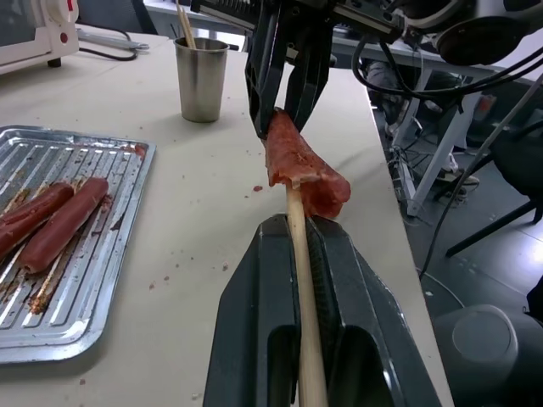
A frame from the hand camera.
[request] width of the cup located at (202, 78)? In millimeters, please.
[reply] 53mm
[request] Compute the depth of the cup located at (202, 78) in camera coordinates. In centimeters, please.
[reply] 38.1cm
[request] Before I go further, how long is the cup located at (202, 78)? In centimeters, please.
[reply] 10.1cm
